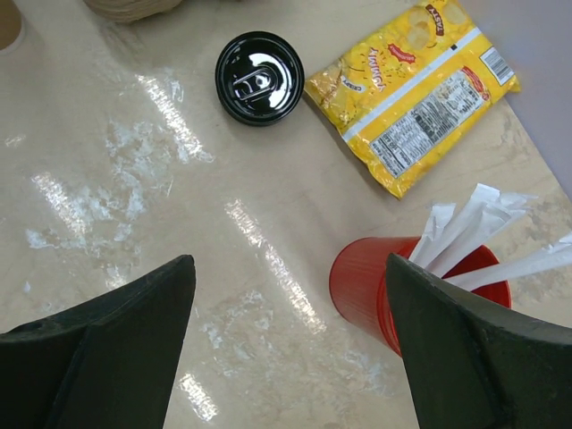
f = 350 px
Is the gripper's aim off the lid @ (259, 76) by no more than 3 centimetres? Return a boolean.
False
